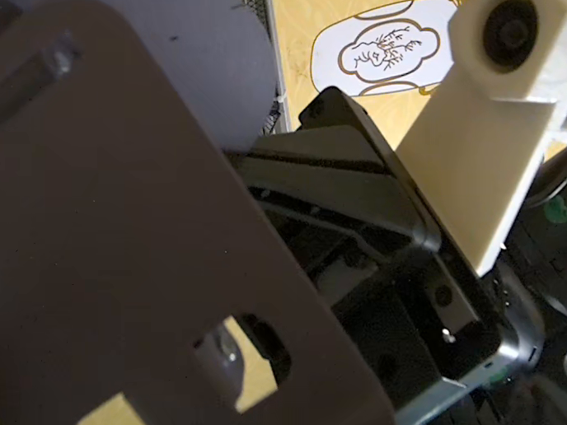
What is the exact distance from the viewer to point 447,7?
0.814 m

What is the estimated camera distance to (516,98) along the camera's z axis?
16.9 centimetres

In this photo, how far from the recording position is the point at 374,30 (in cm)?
79.7

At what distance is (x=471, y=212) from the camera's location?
19.2cm

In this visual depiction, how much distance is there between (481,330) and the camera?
6.60 inches
